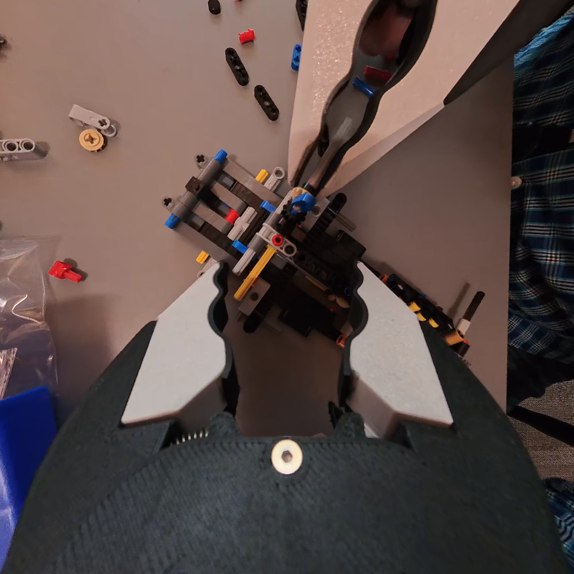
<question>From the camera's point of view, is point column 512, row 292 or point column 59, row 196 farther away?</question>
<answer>point column 512, row 292</answer>
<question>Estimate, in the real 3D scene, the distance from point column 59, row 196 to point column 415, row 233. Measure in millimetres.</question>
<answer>~234 mm</answer>
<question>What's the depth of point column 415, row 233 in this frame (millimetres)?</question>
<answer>~182 mm</answer>
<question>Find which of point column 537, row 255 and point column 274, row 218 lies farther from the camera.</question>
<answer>point column 537, row 255</answer>
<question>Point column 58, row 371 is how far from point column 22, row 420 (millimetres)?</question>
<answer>~44 mm</answer>
